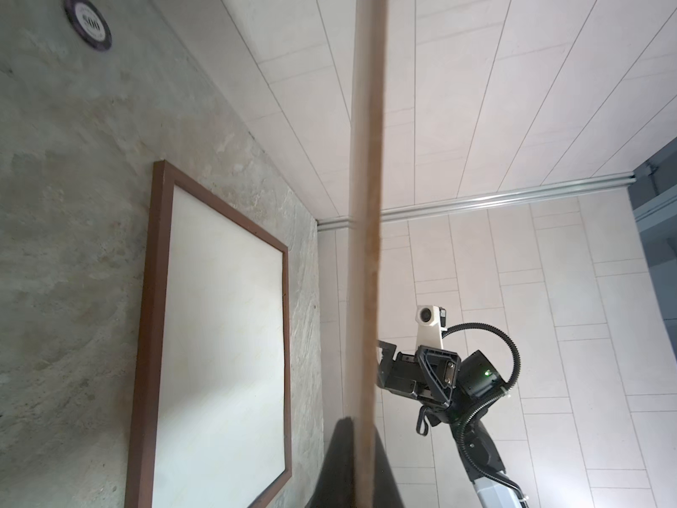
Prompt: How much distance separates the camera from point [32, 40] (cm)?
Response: ~23.9 centimetres

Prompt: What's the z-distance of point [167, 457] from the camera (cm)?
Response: ~29.8 centimetres

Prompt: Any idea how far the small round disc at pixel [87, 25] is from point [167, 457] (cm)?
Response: ~40.4 centimetres

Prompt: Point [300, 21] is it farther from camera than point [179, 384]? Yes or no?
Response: yes

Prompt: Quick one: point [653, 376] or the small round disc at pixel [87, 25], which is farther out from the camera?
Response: point [653, 376]

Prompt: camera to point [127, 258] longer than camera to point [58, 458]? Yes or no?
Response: yes

